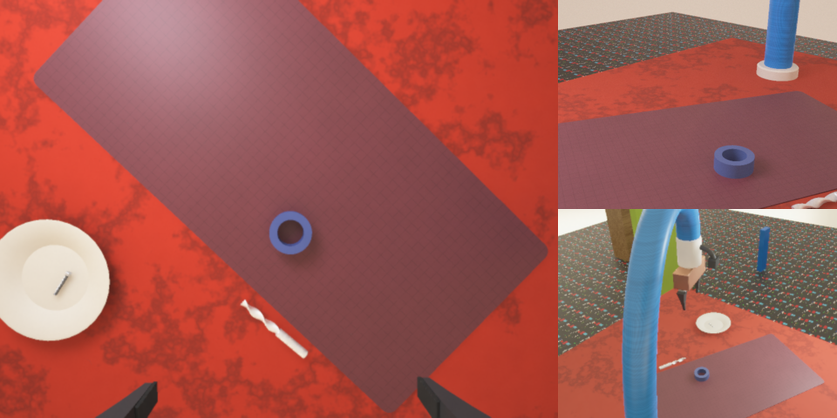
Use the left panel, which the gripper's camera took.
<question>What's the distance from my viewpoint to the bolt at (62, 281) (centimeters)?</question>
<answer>42.5 cm</answer>
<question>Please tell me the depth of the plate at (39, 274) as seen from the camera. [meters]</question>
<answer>0.430 m</answer>
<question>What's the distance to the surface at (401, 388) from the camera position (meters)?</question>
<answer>0.427 m</answer>
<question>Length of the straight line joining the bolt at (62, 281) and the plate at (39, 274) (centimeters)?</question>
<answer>3.3 cm</answer>
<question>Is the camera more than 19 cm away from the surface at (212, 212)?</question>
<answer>yes</answer>
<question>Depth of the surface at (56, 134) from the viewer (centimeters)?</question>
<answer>42.6 cm</answer>
